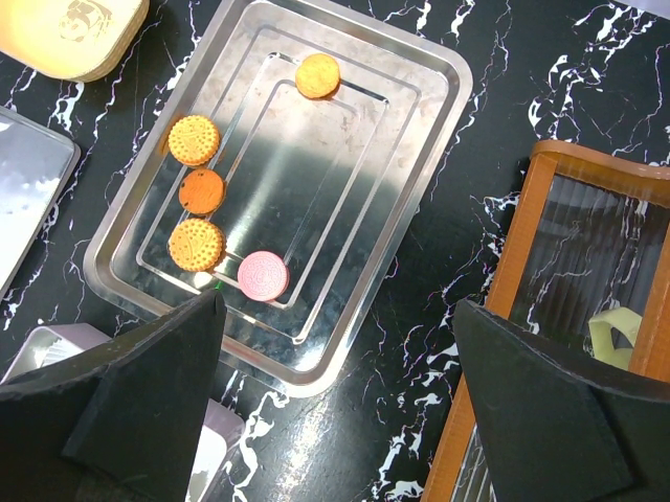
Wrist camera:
The photo shows the steel tray located at (327,177), relative to the plain orange cookie located at (203,187), on the right.
The steel tray located at (327,177), as compared with the dotted orange cookie located at (194,138), is found further to the right in the image.
In the image, the sideways direction toward the pink cookie located at (264,272) for the gripper is left.
The vertical direction in the picture that takes the pink cookie located at (264,272) to the dotted orange cookie located at (194,138) is up.
Along the image's vertical axis, the steel tray located at (327,177) is displaced from the pink cookie located at (264,272) in this direction: up.
Sliding the plain orange cookie located at (203,187) over to the pink cookie located at (264,272) would move it in the image in this vertical direction: down.
